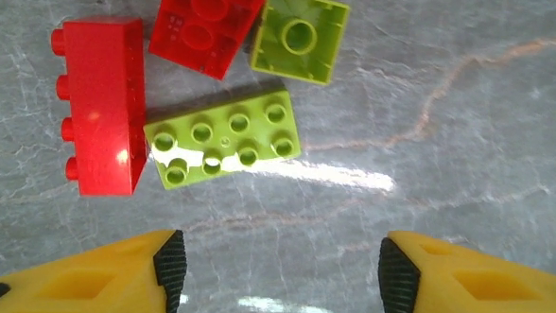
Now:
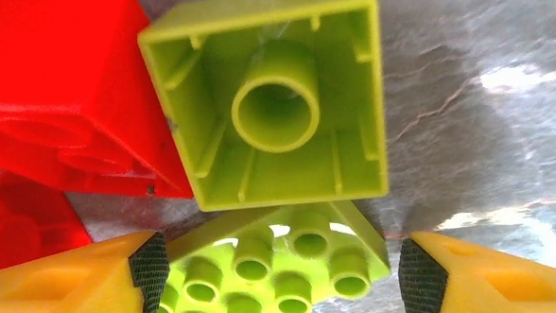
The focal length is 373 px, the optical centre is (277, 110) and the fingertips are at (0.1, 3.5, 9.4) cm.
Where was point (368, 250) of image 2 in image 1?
[296, 134]
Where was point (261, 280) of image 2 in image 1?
[243, 131]
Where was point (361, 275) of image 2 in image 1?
[292, 143]
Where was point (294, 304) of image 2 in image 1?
[250, 155]
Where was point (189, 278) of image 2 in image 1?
[195, 123]
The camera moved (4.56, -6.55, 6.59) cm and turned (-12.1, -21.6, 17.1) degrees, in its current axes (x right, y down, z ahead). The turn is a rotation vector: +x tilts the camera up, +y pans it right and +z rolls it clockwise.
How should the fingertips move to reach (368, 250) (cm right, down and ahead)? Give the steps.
Same point in image 1: (296, 134)
Lens distortion: small
Corrected for the turn = (296, 134) rotated by (12.1, 21.6, -17.1) degrees = (441, 23)
Parallax in y = 23 - 250 = -227 px
Pixels from centre = 23 - 110 = -87 px
Depth = (focal length * move down - pixels from centre * move ahead) / parallax = (373 * (-6.55) - (-87) * 6.59) / (-227) = (-2443.15 - (-573.33)) / (-227) = -1869.82 / (-227) = 8.2 cm
Right of the camera = (x - centre x) * depth / focal length = (368 - 277) * 8.2 / 373 = 2.0 cm
Down from the camera = (y - centre y) * depth / focal length = (250 - 110) * 8.2 / 373 = 3.1 cm
From the fingertips = (right, down, depth) - fingertips = (2.0, 3.1, 8.2) - (0.1, 3.5, 9.4) = (1.9, -0.4, -1.2) cm
Between the fingers? yes
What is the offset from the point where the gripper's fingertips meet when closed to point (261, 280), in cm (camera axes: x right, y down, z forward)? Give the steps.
Same point in image 1: (243, 131)
Lens distortion: small
Corrected for the turn = (243, 131) rotated by (12.1, 21.6, -17.1) degrees = (381, 39)
Parallax in y = 39 - 280 = -241 px
Pixels from centre = 39 - 110 = -71 px
Depth = (focal length * move down - pixels from centre * move ahead) / parallax = (373 * (-6.55) - (-71) * 6.59) / (-241) = (-2443.15 - (-467.89)) / (-241) = -1975.26 / (-241) = 8.2 cm
Right of the camera = (x - centre x) * depth / focal length = (261 - 277) * 8.2 / 373 = -0.4 cm
Down from the camera = (y - centre y) * depth / focal length = (280 - 110) * 8.2 / 373 = 3.7 cm
From the fingertips = (right, down, depth) - fingertips = (-0.4, 3.7, 8.2) - (0.1, 3.5, 9.4) = (-0.5, 0.2, -1.2) cm
Between the fingers? yes
